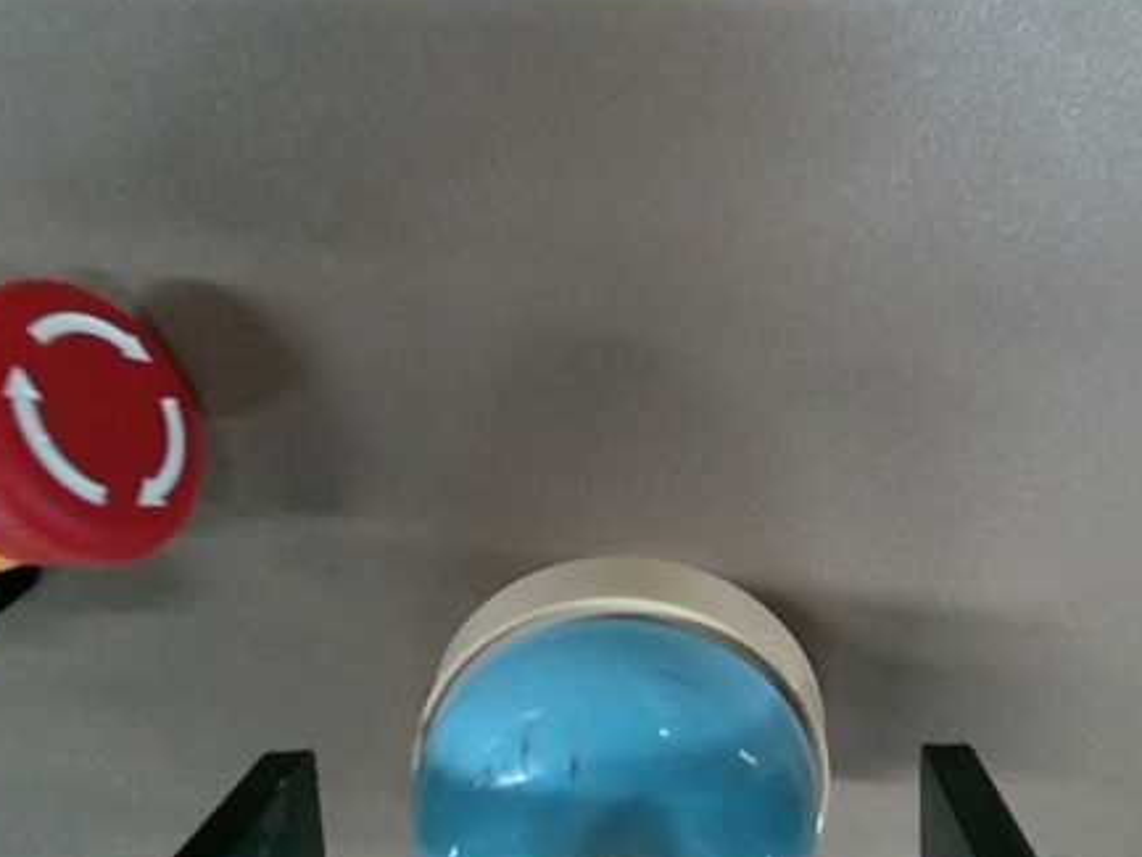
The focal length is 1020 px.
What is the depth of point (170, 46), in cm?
13.4
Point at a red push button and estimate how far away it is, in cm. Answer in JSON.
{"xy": [51, 436], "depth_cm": 12.2}
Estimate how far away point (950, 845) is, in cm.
13.3
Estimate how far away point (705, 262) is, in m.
0.141
